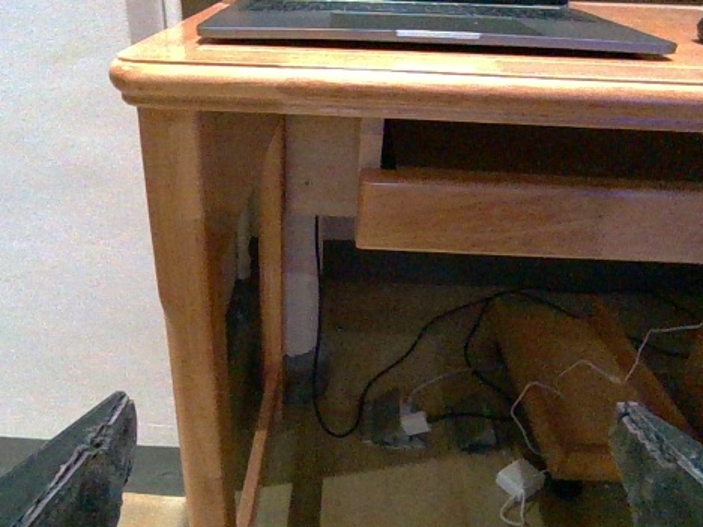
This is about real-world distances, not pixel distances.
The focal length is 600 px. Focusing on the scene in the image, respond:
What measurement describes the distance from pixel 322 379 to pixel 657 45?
0.929 meters

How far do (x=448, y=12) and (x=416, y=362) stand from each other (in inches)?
35.33

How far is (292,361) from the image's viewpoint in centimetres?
110.2

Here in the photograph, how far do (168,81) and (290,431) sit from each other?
0.849 metres

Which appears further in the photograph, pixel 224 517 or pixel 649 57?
pixel 224 517

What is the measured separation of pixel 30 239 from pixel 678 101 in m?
0.665

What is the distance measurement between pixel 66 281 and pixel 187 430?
0.345 meters

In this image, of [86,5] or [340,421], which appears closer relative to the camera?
[86,5]

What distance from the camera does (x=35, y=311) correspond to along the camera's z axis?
2.432 feet

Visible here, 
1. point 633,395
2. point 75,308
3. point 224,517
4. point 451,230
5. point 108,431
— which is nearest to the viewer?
point 108,431

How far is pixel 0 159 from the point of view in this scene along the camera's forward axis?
2.120 ft

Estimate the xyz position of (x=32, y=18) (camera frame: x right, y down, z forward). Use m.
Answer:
(-0.316, -0.242, 0.585)

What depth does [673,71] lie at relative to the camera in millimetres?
360

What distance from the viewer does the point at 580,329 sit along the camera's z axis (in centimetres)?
125.2

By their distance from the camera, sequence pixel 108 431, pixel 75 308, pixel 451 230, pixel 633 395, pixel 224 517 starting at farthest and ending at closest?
pixel 633 395 → pixel 75 308 → pixel 224 517 → pixel 451 230 → pixel 108 431

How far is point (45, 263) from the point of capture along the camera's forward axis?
0.709 meters

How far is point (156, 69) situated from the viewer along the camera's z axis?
323mm

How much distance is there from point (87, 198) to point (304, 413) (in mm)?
607

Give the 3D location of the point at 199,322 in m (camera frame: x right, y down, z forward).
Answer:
(-0.109, 0.042, 0.421)

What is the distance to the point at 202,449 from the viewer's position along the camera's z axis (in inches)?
19.32

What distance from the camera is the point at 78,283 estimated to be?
72.2cm

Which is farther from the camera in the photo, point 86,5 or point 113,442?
point 86,5

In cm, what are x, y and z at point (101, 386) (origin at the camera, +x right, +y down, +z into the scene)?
(-34.6, 17.0, 80.2)
